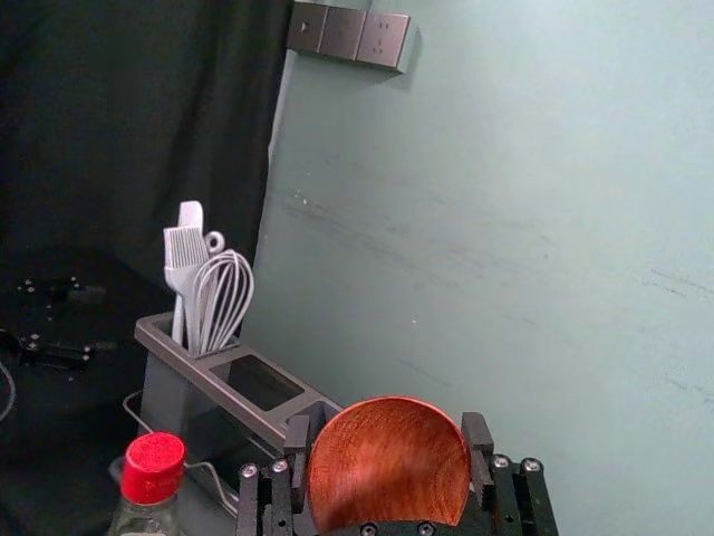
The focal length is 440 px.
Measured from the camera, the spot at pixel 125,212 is 87.5 cm away.
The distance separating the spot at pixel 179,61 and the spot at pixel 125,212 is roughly 31.0 cm.
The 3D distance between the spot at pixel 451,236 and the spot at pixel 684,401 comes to 43.4 cm.
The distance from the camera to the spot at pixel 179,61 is 80.9 cm.
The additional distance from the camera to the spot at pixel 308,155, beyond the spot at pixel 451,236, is 14.2 cm.
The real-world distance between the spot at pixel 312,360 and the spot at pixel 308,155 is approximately 45.6 cm.
